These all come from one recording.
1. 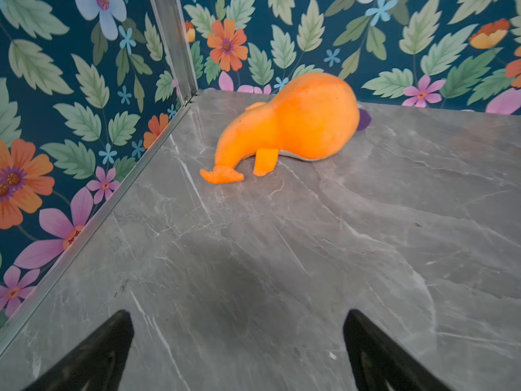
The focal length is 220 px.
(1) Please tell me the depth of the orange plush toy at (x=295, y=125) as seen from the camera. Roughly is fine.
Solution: 0.29 m.
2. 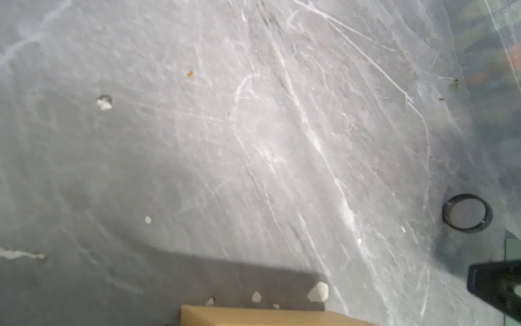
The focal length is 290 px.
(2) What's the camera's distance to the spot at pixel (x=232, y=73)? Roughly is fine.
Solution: 0.12 m.
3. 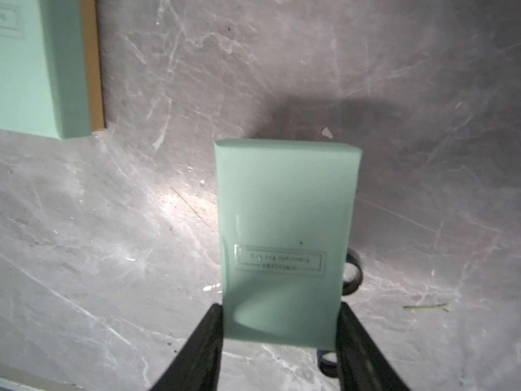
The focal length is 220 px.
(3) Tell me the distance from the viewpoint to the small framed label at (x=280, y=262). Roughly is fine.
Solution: 0.08 m.
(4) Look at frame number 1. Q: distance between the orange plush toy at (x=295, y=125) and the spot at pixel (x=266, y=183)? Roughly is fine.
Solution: 0.08 m.
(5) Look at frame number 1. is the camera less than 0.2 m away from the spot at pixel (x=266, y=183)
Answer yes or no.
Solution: No.
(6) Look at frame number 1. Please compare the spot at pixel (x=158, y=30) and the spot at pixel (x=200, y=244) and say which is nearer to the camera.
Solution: The spot at pixel (x=200, y=244).
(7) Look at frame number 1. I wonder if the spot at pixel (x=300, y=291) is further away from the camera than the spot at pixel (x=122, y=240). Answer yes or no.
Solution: No.
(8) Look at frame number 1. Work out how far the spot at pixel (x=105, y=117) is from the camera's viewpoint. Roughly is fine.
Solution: 0.33 m.
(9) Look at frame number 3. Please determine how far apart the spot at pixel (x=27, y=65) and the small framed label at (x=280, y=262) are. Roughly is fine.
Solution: 0.12 m.
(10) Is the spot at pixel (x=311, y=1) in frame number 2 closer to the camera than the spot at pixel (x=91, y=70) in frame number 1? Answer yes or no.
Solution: Yes.
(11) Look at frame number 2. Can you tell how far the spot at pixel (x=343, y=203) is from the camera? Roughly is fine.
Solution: 0.16 m.
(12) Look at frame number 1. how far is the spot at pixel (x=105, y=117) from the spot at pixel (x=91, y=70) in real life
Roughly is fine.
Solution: 0.06 m.
